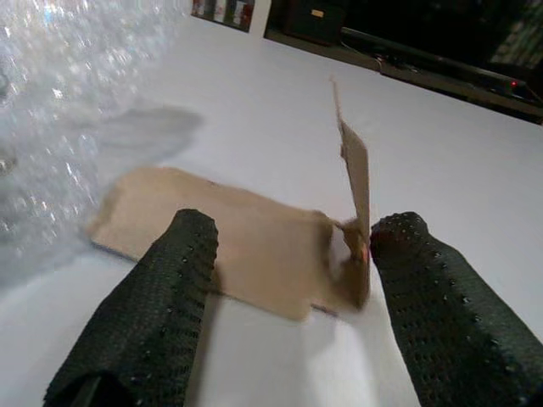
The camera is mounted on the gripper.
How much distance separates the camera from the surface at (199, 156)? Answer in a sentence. It's about 176 mm away.
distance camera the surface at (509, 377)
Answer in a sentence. I'd estimate 55 mm.
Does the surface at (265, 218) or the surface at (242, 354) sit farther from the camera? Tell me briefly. Looks like the surface at (265, 218).
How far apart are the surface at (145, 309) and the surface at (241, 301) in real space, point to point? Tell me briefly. Somewhere around 55 mm.
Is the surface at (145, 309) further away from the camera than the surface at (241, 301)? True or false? false
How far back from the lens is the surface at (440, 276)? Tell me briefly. Looks like 70 mm.
